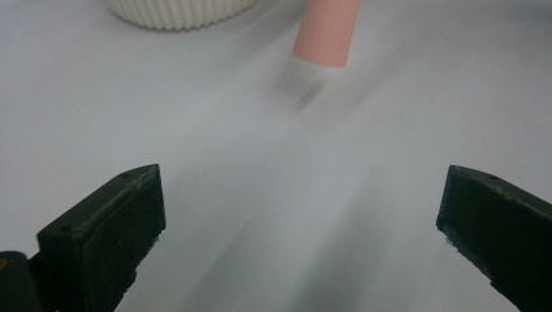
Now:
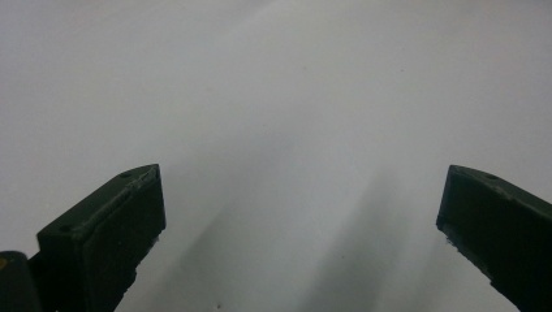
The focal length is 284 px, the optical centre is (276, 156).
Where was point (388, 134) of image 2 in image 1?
[389, 189]
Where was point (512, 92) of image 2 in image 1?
[514, 135]
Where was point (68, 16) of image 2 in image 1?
[66, 72]
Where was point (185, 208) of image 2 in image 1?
[185, 284]
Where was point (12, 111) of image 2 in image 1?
[10, 181]
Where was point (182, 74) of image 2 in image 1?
[180, 132]
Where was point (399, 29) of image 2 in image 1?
[396, 69]
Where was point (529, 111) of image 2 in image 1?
[533, 155]
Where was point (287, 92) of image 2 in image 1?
[285, 147]
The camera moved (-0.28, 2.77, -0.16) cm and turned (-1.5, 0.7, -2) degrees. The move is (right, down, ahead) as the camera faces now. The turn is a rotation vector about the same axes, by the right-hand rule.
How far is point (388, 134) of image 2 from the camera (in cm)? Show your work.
Match in image 1: (389, 189)
Lens distortion: small
With the camera's turn undone = (389, 189) rotated by (1.5, -0.7, 2) degrees = (384, 185)
Disparity in y = 185 - 134 = 51 px
Pixels from centre = 185 - 156 = 29 px
Depth = (focal length * move down - pixels from centre * move ahead) / disparity = (284 * 2.77 - 29 * (-0.16)) / 51 = (786.68 - (-4.64)) / 51 = 791.32 / 51 = 15.5 cm
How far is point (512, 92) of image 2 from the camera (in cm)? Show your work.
Match in image 1: (514, 135)
Lens distortion: small
With the camera's turn undone = (514, 135) rotated by (1.5, -0.7, 2) degrees = (509, 136)
Disparity in y = 136 - 92 = 44 px
Pixels from centre = 136 - 156 = -20 px
Depth = (focal length * move down - pixels from centre * move ahead) / disparity = (284 * 2.77 - (-20) * (-0.16)) / 44 = (786.68 - 3.2) / 44 = 783.48 / 44 = 17.8 cm
